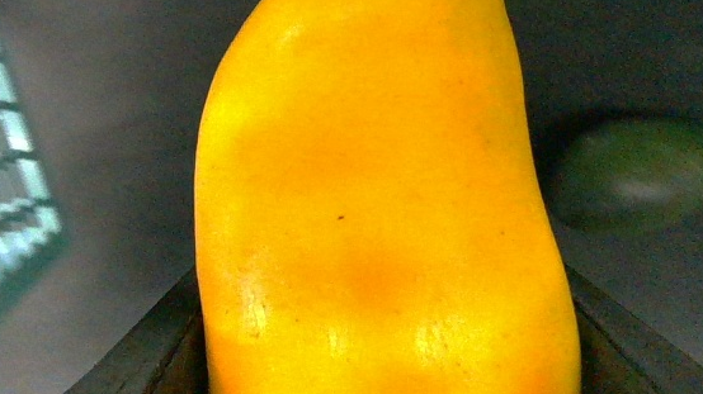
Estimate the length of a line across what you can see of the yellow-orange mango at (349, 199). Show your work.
Actual span ≈ 5.1 cm
Endpoints: (194, 218), (536, 177)
Span in pixels = √((536 - 194)² + (218 - 177)²) = 344 px
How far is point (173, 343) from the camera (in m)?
0.069
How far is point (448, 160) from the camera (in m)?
0.067
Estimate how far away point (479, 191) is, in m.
0.068
